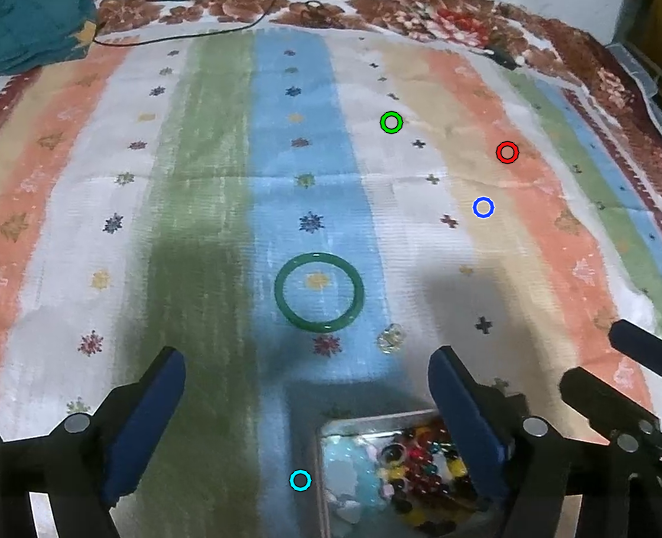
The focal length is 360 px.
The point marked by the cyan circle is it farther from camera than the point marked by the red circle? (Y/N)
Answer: N.
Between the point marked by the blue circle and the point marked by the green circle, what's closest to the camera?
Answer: The point marked by the blue circle.
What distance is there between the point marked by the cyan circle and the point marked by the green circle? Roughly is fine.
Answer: Looks like 410 millimetres.
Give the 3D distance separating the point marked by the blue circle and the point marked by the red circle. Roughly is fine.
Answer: About 145 millimetres, straight-line.
